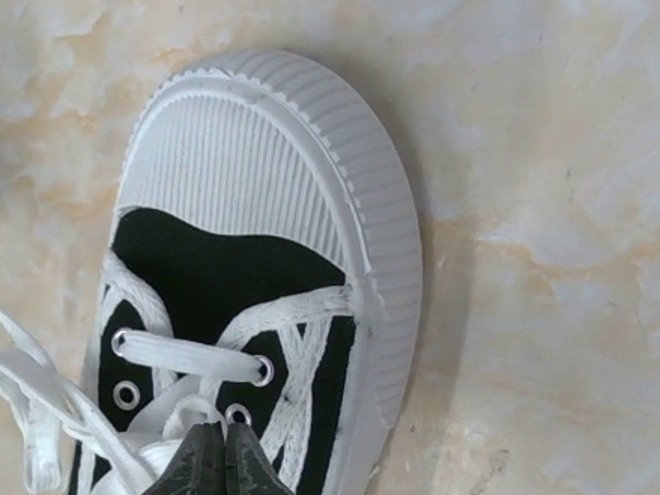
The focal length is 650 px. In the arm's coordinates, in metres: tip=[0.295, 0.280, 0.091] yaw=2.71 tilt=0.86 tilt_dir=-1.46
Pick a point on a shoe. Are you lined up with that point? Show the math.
Shoe: pixel (256, 321)
Going straight down, the gripper lands at: (285, 406)
Error right in the picture ≈ -0.009 m
Error up in the picture ≈ 0.022 m
Picture right, in the arm's axes = (cos(yaw), sin(yaw)) = (cos(2.71), sin(2.71)) = (-0.908, 0.418)
Picture up, in the arm's axes = (-sin(yaw), cos(yaw)) = (-0.418, -0.908)
Move = error right × picture right + error up × picture up = -0.009 × (-0.908, 0.418) + 0.022 × (-0.418, -0.908) = (-0.001, -0.024) m
Target = tip + move = (0.295, 0.280) + (-0.001, -0.024) = (0.294, 0.256) m
Distance to move = √((-0.001)² + (-0.024)²) = 0.024 m
Lined up (within 0.02 m)? 0.024 ≥ 0.02, so no
